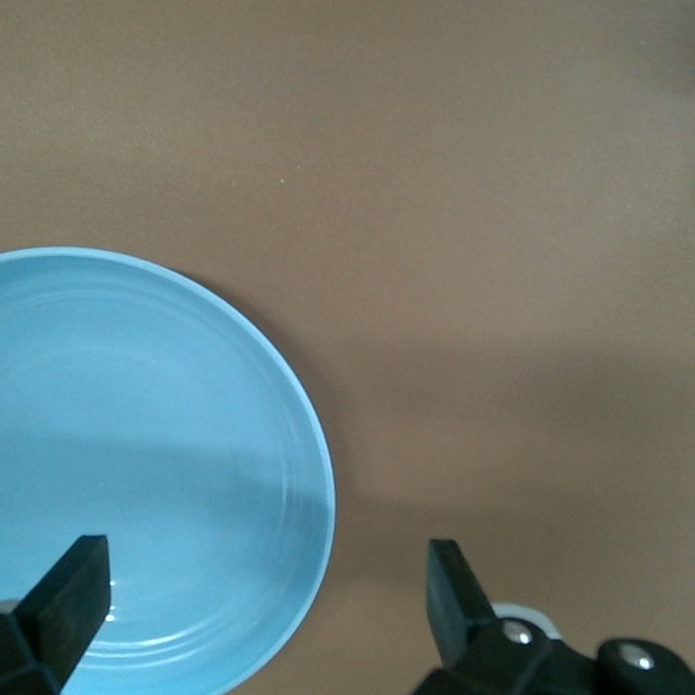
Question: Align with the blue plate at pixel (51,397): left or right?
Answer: left

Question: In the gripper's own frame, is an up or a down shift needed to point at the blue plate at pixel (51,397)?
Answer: up

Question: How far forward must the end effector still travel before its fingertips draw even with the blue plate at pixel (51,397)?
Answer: about 2.8 in

